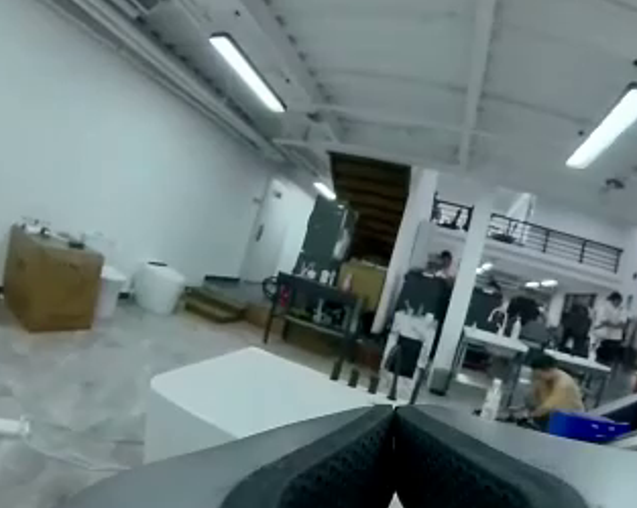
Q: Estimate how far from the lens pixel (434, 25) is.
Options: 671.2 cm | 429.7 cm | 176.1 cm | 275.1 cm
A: 176.1 cm
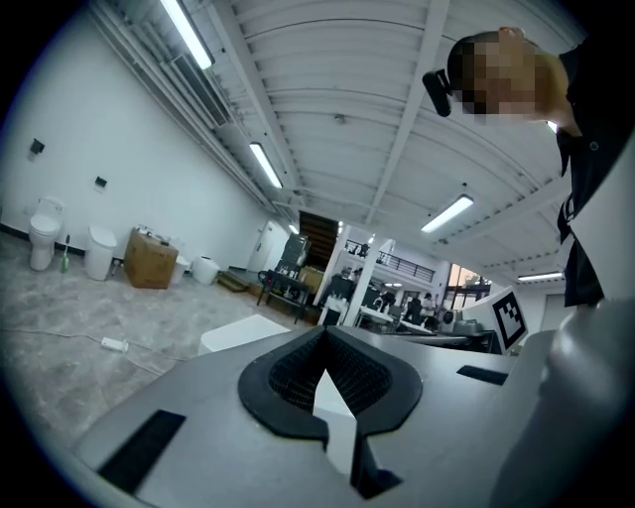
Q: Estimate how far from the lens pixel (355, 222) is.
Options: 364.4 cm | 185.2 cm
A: 364.4 cm
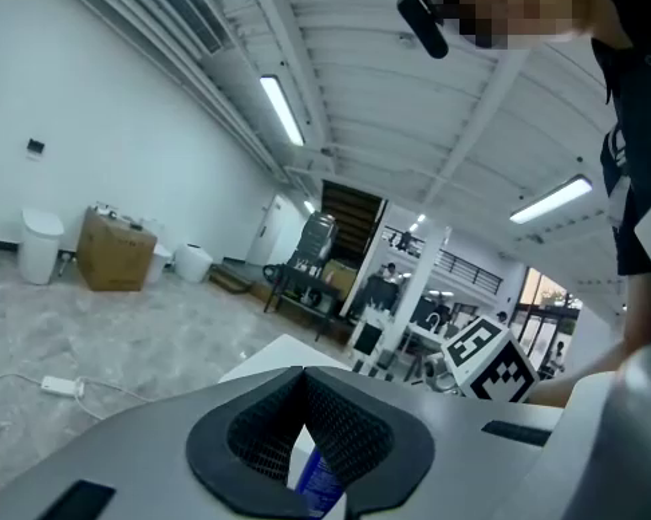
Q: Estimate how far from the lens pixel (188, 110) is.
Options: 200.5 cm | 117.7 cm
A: 200.5 cm
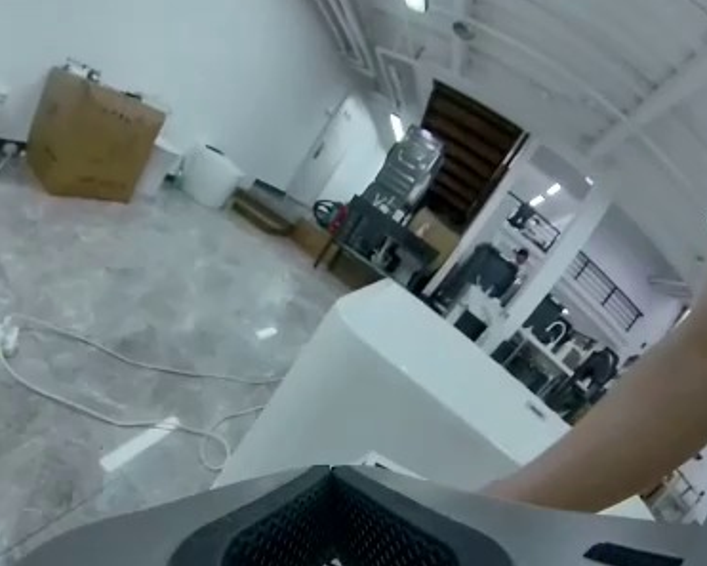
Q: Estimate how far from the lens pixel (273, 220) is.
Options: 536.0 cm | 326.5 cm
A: 326.5 cm
